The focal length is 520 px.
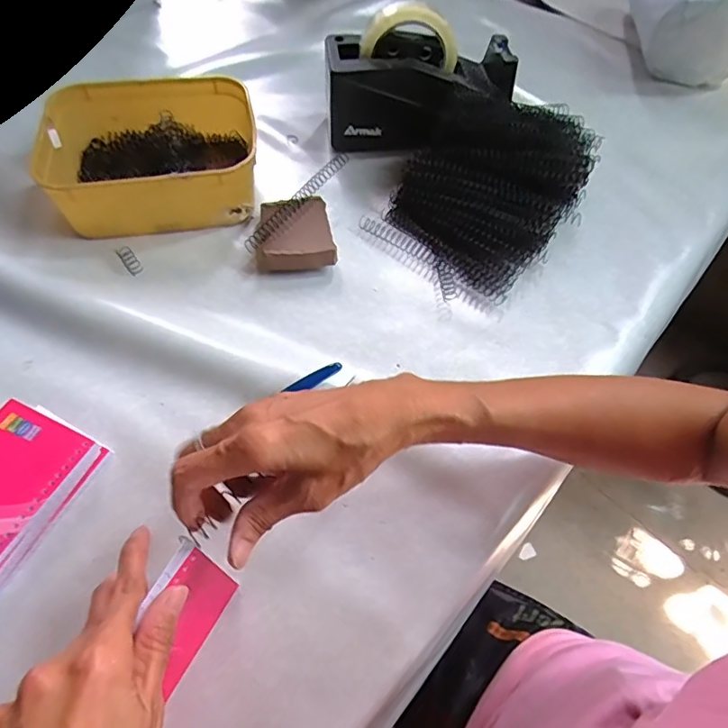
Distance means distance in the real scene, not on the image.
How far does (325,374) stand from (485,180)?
264mm

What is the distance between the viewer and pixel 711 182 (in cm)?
58.4

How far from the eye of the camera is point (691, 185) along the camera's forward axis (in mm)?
580

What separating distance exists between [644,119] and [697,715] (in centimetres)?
64.8

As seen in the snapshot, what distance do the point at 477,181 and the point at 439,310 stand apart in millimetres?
148

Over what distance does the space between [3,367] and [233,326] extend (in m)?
0.190

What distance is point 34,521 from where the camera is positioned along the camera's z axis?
1.123 ft

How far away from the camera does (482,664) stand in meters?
0.440

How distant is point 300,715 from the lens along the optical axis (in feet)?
0.986

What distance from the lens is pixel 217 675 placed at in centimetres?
31.3

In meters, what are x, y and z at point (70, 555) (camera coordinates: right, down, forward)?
(-0.196, 0.128, 0.348)

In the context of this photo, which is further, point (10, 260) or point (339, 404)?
point (10, 260)

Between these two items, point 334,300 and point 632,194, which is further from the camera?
point 632,194

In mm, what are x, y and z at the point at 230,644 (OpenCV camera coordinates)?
(-83, 174, 322)

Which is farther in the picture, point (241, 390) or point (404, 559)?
point (241, 390)

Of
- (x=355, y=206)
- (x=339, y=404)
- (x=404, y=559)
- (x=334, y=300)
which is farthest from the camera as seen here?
(x=355, y=206)

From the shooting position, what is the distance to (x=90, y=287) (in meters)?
0.467

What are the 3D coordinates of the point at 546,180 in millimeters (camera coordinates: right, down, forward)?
(180, -181, 512)

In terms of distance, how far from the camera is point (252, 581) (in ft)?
1.124

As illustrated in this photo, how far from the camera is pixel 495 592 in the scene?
0.499 m

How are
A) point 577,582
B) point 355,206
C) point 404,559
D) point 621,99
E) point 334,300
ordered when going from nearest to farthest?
point 404,559
point 334,300
point 355,206
point 621,99
point 577,582

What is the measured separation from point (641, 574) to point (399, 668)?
3.641 ft

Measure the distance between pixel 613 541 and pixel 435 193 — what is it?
105.3 cm
